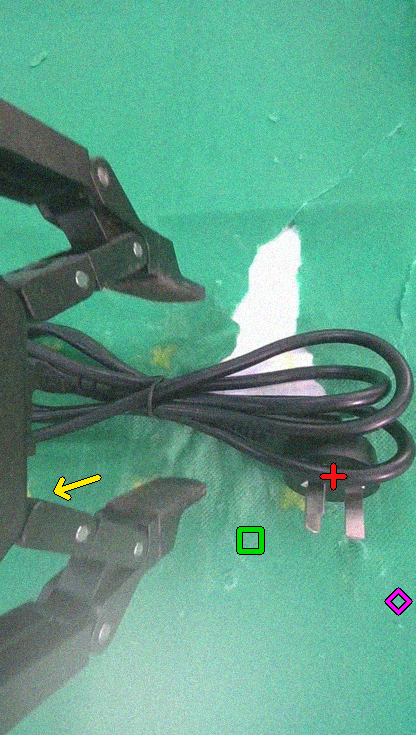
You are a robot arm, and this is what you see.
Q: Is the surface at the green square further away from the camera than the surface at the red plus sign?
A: Yep
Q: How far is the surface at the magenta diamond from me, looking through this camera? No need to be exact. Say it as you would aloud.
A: Six inches
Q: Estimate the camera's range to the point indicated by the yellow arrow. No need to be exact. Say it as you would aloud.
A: Eight inches
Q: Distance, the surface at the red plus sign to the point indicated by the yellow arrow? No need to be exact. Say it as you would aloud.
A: Five inches
